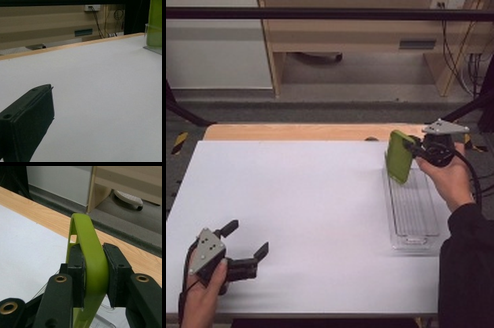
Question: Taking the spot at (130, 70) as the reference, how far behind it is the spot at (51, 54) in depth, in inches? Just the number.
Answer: 4.1

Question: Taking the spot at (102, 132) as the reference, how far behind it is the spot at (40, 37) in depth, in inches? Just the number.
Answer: 49.3

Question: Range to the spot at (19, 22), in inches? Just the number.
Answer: 51.4

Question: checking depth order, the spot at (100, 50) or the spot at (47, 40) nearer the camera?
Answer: spot at (100, 50)

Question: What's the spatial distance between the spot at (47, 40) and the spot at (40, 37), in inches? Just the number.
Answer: 2.7

